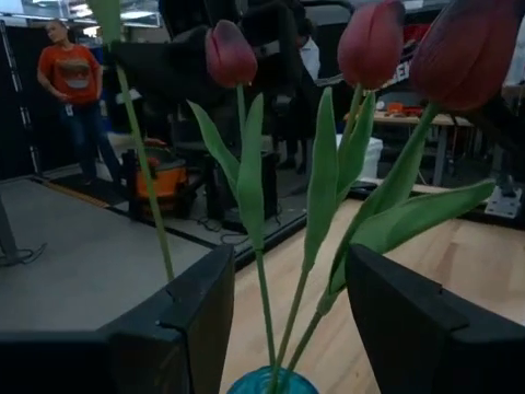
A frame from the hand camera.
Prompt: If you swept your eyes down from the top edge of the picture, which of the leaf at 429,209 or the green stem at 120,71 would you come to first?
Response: The green stem

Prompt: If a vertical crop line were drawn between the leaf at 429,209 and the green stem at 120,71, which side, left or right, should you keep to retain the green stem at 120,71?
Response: Left

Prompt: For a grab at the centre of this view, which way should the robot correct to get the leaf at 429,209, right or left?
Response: Right

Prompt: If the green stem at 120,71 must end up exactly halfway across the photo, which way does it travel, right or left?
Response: Right

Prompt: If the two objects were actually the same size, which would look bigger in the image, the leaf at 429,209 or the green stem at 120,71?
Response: The leaf

